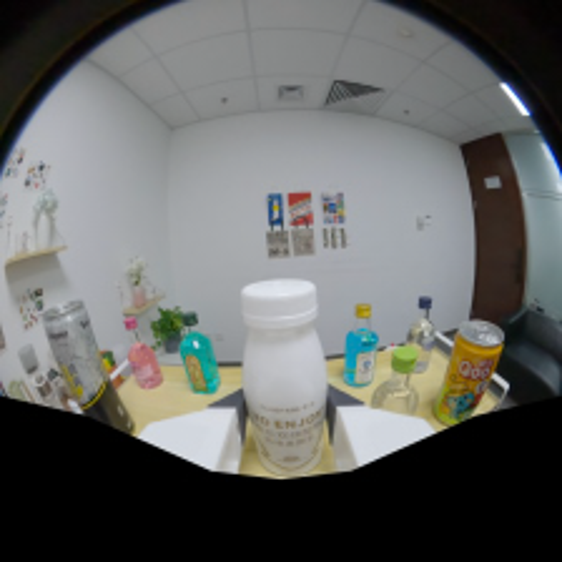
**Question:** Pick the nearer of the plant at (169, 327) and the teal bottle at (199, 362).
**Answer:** teal bottle

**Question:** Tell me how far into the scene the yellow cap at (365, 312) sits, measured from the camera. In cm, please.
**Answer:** 22.1

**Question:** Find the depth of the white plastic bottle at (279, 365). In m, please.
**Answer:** 0.102

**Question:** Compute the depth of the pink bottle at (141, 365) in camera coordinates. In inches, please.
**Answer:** 8.9

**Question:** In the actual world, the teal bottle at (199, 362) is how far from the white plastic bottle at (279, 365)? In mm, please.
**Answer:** 159

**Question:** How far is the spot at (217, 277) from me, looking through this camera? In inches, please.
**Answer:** 77.2

